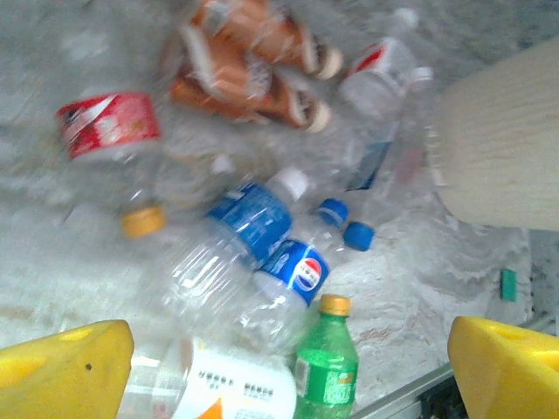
**Is the orange-brown bottle at column 233, row 76 inside a full-height crop that spans from the image's right edge to the gripper?**
no

**If only the gripper can be moved, which way, right or left, should it go in the camera image to line up with the orange-brown bottle at column 233, row 76?**
left

